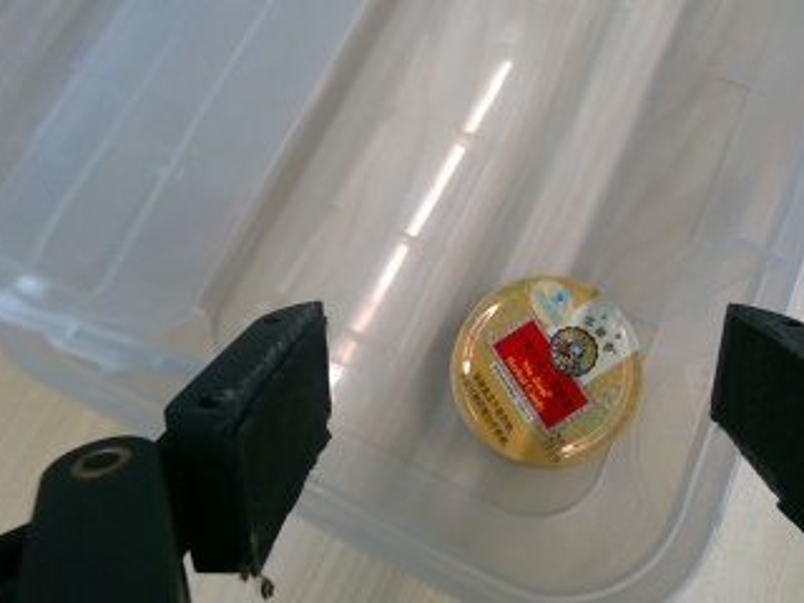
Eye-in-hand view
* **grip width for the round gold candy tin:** 6.8 cm.
